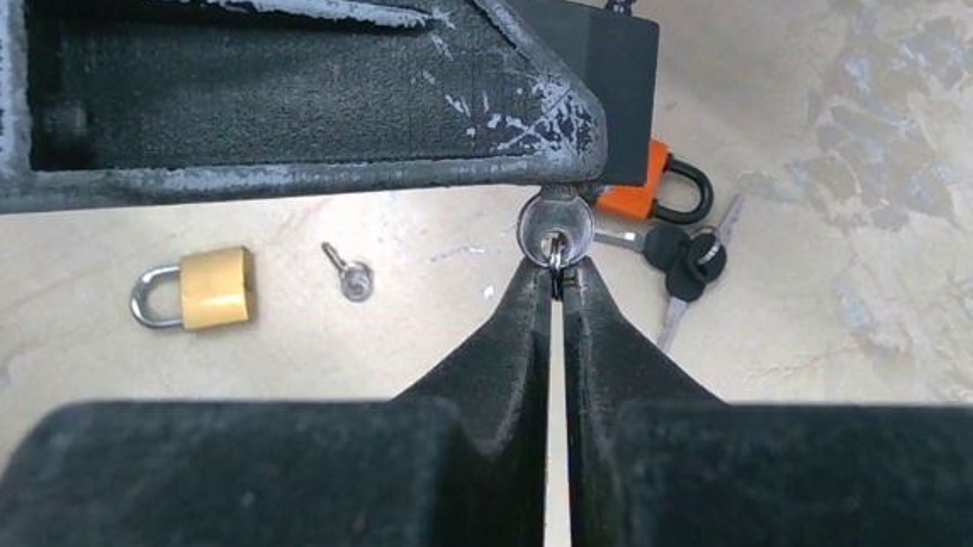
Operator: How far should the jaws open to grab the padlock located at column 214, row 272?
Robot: 4 centimetres
